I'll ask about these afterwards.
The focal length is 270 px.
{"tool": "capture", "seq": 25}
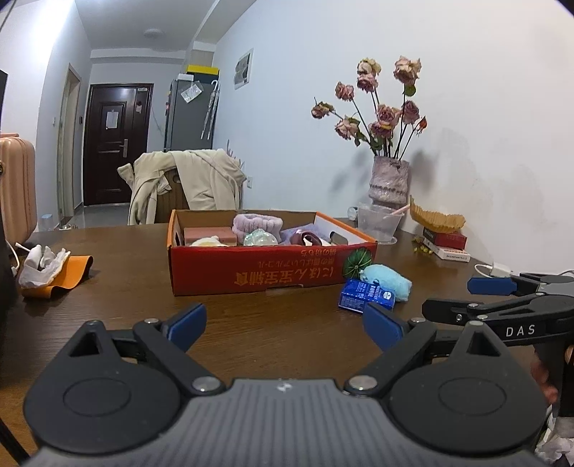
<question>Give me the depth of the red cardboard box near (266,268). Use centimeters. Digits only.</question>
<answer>36.9</answer>
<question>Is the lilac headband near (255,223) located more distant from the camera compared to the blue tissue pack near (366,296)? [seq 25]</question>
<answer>Yes.</answer>
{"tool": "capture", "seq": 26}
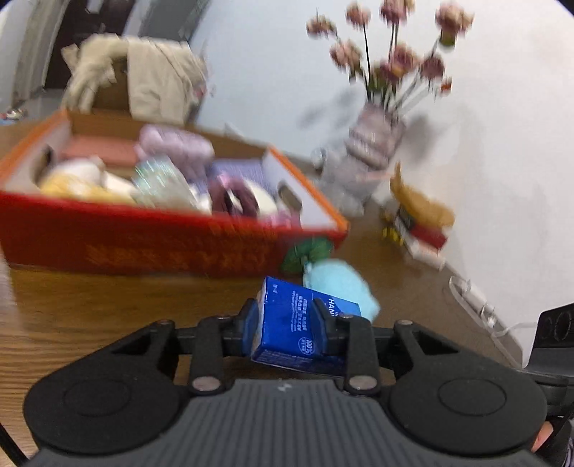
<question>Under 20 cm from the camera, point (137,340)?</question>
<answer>Yes.</answer>
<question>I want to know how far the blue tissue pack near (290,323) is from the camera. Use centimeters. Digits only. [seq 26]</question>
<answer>13.3</answer>
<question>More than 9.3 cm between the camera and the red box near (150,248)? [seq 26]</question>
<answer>Yes.</answer>
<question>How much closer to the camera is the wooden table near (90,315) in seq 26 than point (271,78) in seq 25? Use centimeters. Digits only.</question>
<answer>151.9</answer>
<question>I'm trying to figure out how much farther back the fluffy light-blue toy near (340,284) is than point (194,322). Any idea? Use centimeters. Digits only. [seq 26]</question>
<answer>5.9</answer>
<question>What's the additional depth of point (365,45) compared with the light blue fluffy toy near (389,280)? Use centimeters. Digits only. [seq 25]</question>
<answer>54.0</answer>
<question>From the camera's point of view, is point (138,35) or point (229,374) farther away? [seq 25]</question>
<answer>point (138,35)</answer>
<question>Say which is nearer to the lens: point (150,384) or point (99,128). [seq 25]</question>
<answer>point (150,384)</answer>
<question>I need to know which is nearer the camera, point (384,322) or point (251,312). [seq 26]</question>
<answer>point (251,312)</answer>
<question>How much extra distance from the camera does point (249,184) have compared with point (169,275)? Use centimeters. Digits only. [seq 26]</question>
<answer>12.8</answer>
